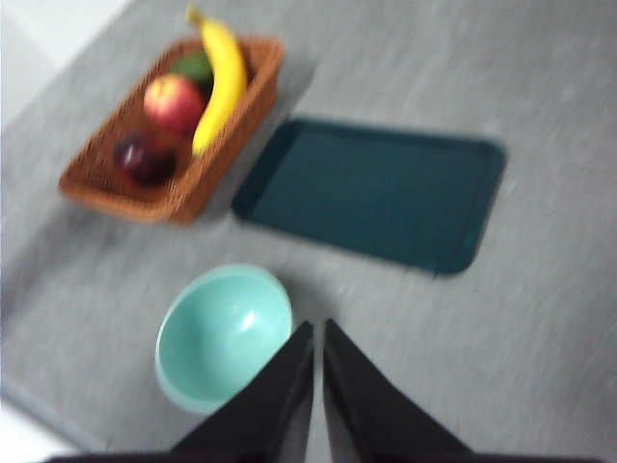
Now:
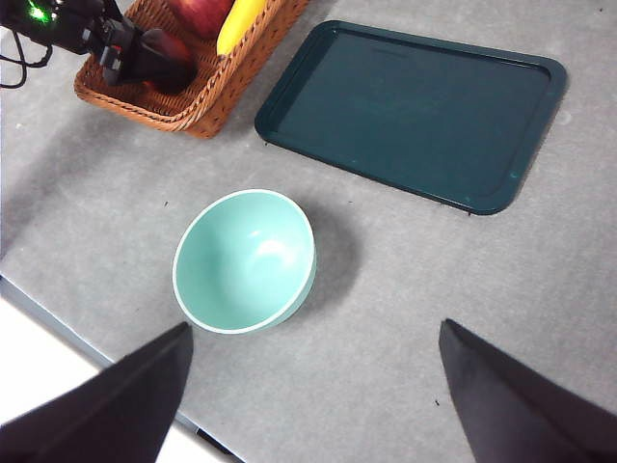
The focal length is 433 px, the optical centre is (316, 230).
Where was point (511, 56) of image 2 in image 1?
[454, 138]
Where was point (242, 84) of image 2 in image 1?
[217, 176]
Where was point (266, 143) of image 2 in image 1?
[243, 224]
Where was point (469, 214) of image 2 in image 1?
[434, 277]
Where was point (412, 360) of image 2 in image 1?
hidden
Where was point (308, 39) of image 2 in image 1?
[277, 131]
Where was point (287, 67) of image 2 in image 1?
[260, 156]
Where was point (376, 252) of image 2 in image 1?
[352, 319]
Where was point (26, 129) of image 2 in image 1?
[10, 227]
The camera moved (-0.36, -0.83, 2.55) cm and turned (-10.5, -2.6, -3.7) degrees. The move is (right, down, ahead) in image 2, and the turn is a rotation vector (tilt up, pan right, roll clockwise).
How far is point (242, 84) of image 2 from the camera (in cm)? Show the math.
Match in image 1: (217, 176)
Lens distortion: small
Without the rotation = (217, 176) rotated by (10.5, 2.6, 3.7) degrees = (240, 88)
Shift in y = 88 - 84 = 4 px, too small to triangulate
Depth: about 47.7 cm
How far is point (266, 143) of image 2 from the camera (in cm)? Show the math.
Match in image 1: (243, 224)
Lens distortion: small
Without the rotation = (243, 224) rotated by (10.5, 2.6, 3.7) degrees = (265, 140)
Shift in y = 140 - 143 = -3 px, too small to triangulate
Depth: about 45.4 cm
